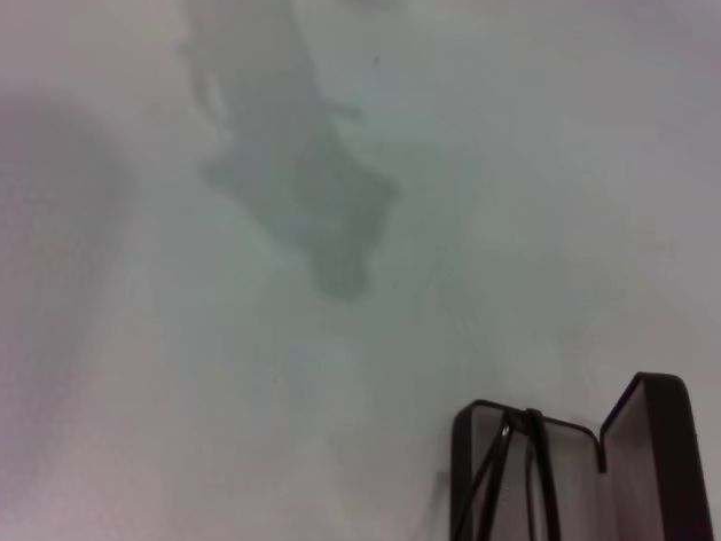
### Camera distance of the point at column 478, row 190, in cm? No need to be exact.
35 cm

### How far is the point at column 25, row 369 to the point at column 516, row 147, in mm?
268 mm

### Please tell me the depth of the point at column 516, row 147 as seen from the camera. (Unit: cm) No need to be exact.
38 cm

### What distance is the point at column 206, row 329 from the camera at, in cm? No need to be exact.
26 cm

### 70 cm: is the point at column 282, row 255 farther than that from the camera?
no

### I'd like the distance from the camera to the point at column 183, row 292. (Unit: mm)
260 mm

